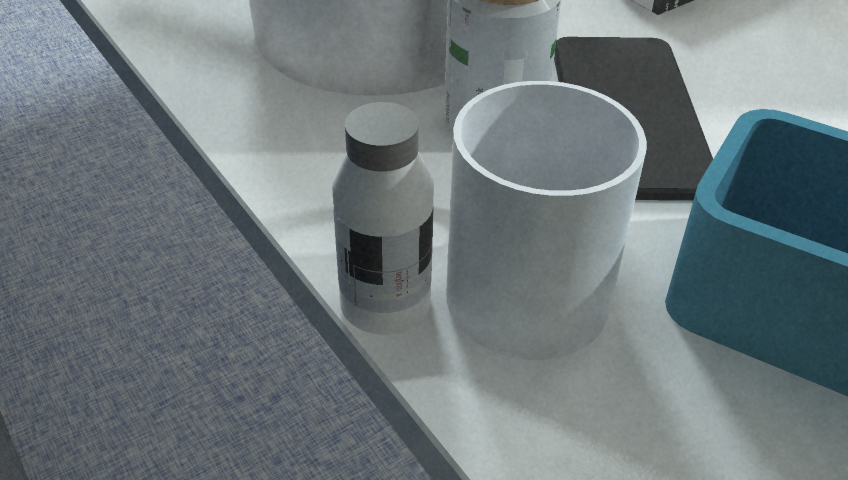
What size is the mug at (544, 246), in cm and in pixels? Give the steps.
Real span: about 12.4 cm
Opposite edges: (539, 359), (552, 81)
Span in the image = sqrt((552 - 539)^2 + (359 - 81)^2) = 278 px
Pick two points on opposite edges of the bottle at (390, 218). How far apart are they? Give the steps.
Real span: about 4.2 cm
Opposite edges: (334, 218), (432, 218)
Span in the image = 432 - 334 = 98 px
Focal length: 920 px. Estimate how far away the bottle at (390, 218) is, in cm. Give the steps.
Distance from the camera = focal length * real span / span in the image = 920 * 4.2 / 98 = 39.4 cm
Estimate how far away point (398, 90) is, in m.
0.57
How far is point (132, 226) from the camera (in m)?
1.69
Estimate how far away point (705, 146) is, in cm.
52.4
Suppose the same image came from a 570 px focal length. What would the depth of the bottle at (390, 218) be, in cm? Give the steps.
Distance from the camera = focal length * real span / span in the image = 570 * 4.2 / 98 = 24.4 cm
